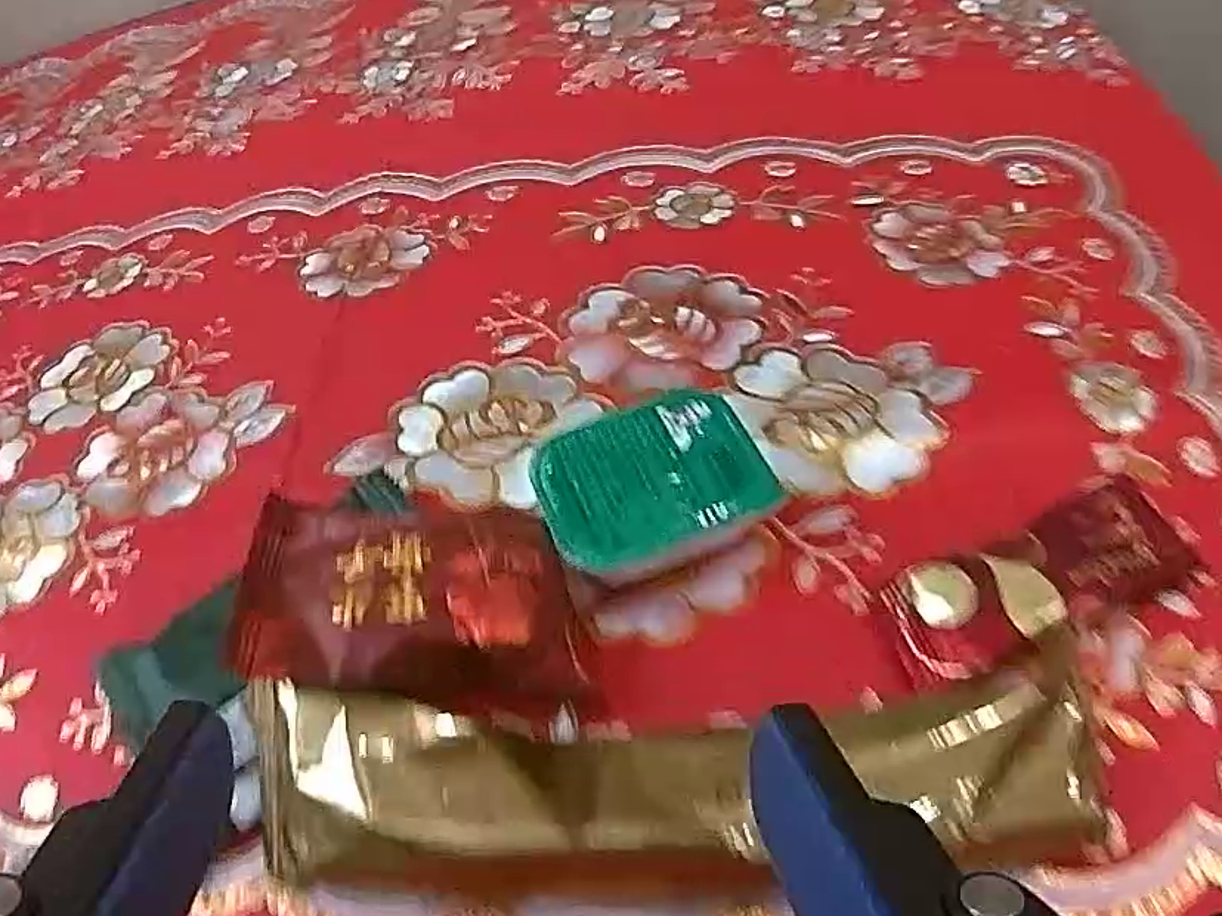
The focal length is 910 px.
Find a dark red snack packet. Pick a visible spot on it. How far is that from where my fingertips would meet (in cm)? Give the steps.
Where the fingertips would meet: pixel (496, 724), depth ~ 12.9 cm
Dark red snack packet: pixel (438, 606), depth ~ 18.5 cm
Forward = object depth - fingertip depth = 18.5 - 12.9 = 5.6 cm
Right of the fingertips ~ -1.1 cm
Down from the fingertips ~ -0.9 cm
Distance = sqrt(forward**2 + right**2 + down**2) = sqrt(5.6**2 + (-1.1)**2 + (-0.9)**2) = 5.8 cm
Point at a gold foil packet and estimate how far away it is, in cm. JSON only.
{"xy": [371, 785], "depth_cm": 16.7}
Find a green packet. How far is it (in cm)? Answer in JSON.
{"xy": [183, 665], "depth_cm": 21.1}
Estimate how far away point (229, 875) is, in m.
0.186
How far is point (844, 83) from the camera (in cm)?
33.0
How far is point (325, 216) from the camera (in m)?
0.341
